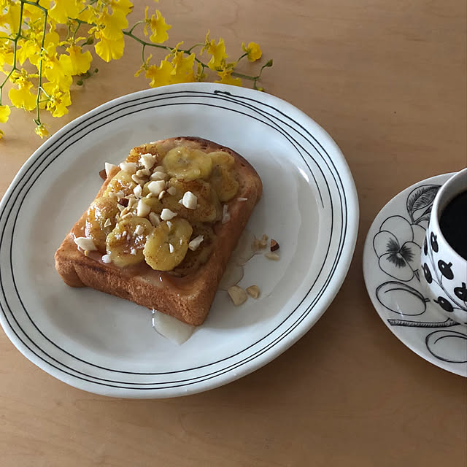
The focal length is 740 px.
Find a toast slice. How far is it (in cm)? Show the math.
Pixel: (195, 266)
Edge pixels: (71, 285), (260, 180)
Size in the image = √((260 - 71)² + (285 - 180)²) = 216 px
Actual size ≈ 14.8 cm
Depth = focal length × actual size / size in the image = 740 × 14.8 / 216 = 50.7 cm
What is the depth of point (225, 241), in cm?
51.1
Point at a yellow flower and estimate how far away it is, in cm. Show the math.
Pixel: (215, 52)
Edge pixels: (208, 31), (220, 68)
Size in the image = √((220 - 208)² + (68 - 31)²) = 39 px
Actual size ≈ 3.1 cm
Depth = focal length × actual size / size in the image = 740 × 3.1 / 39 = 58.8 cm
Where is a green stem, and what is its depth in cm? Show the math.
Pixel: (40, 72)
Edge pixels: (39, 123), (46, 9)
Size in the image = √((46 - 39)² + (123 - 9)²) = 114 px
Actual size ≈ 8.8 cm
Depth = focal length × actual size / size in the image = 740 × 8.8 / 114 = 57.1 cm
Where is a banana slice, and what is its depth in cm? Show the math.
Pixel: (202, 202)
Edge pixels: (166, 193), (221, 211)
Size in the image = √((221 - 166)² + (211 - 193)²) = 58 px
Actual size ≈ 3.9 cm
Depth = focal length × actual size / size in the image = 740 × 3.9 / 58 = 49.8 cm
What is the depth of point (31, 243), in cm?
53.9
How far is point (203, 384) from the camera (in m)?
0.45
